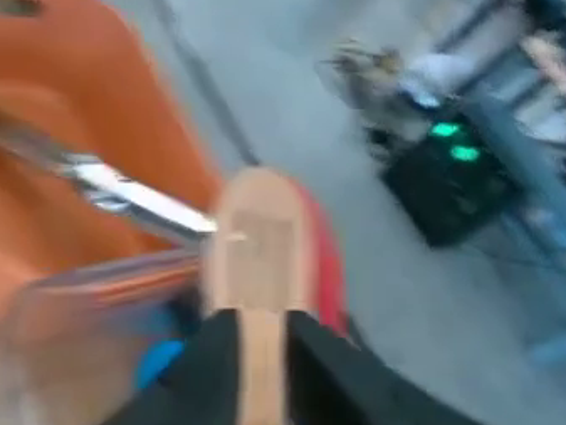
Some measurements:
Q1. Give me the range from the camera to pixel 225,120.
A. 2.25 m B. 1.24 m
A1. A

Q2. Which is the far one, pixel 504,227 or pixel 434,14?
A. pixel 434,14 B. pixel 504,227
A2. A

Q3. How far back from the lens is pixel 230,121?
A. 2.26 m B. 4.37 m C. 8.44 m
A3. A

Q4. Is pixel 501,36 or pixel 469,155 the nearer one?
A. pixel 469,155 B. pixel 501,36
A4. A

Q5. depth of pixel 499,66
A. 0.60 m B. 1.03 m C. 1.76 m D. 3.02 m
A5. D

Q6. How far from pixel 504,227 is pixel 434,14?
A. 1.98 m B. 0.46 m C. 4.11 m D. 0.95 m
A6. A

